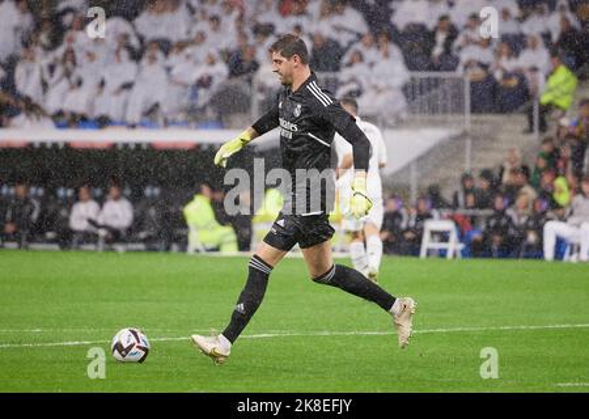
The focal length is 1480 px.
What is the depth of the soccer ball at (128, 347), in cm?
1200.0
